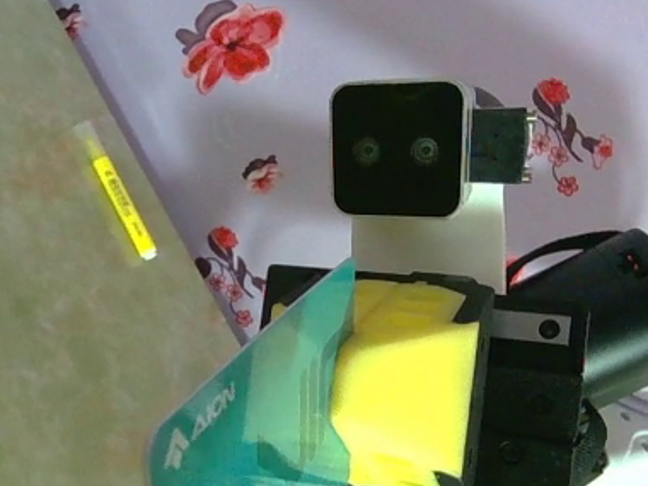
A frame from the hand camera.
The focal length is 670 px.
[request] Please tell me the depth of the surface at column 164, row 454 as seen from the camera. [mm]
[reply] 67
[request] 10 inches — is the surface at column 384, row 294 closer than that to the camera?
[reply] Yes
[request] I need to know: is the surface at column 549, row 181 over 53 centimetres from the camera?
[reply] Yes
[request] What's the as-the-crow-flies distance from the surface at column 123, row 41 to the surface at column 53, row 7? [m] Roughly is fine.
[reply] 0.09
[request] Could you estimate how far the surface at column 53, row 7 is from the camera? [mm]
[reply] 744
